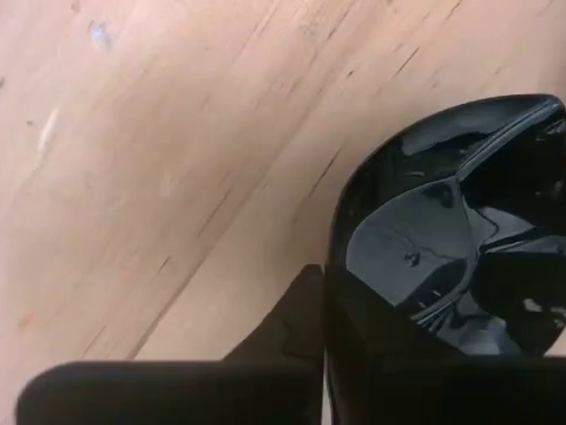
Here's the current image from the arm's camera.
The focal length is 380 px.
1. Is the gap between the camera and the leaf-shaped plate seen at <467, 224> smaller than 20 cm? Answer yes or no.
yes
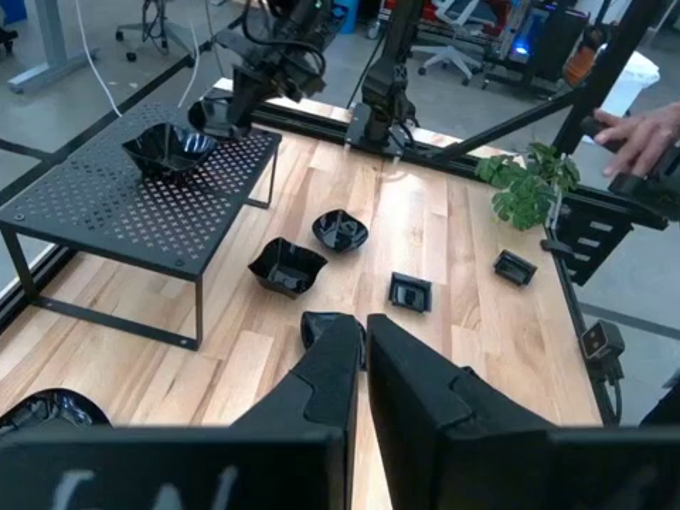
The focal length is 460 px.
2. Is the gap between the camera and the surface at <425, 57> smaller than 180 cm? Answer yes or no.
no
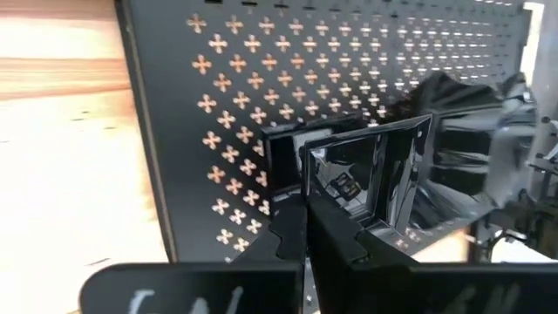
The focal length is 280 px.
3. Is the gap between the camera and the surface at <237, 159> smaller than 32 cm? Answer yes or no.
yes
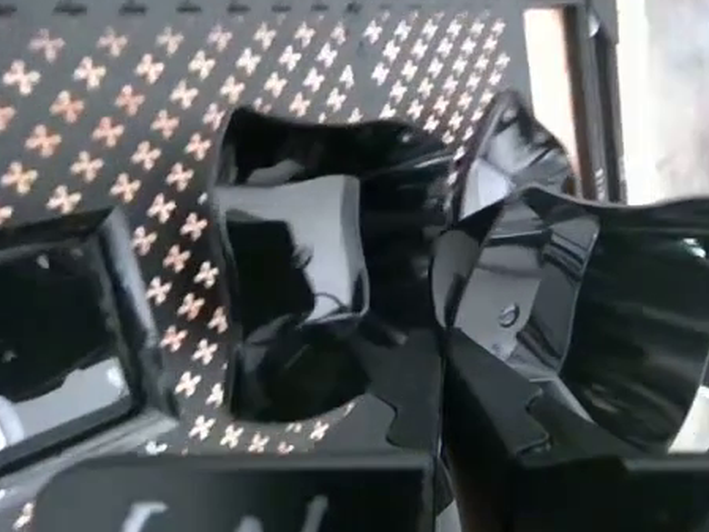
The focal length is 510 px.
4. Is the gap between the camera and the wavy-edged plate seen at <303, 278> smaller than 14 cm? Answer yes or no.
no
